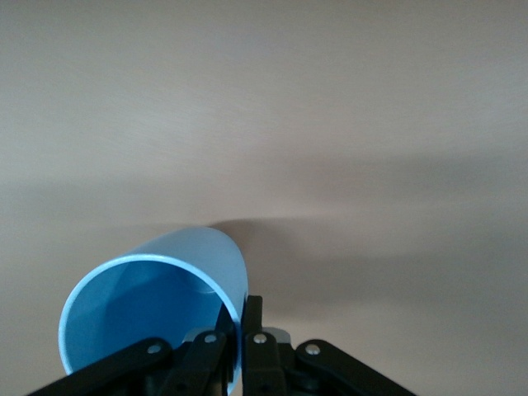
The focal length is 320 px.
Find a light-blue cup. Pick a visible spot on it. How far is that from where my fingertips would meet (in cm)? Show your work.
Where the fingertips would meet: at (245, 315), depth: about 16.4 cm
Light-blue cup: at (166, 289), depth: about 21.4 cm
Ahead = object depth - fingertip depth = 21.4 - 16.4 = 5.0 cm
Right of the fingertips: about -5.6 cm
Down from the fingertips: about 0.1 cm
Straight-line distance = sqrt(ahead^2 + right^2 + down^2) = sqrt(5.0^2 + (-5.6)^2 + 0.1^2) = 7.5 cm
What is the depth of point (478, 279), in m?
0.228
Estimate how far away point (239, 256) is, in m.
0.208
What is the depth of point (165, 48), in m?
0.223
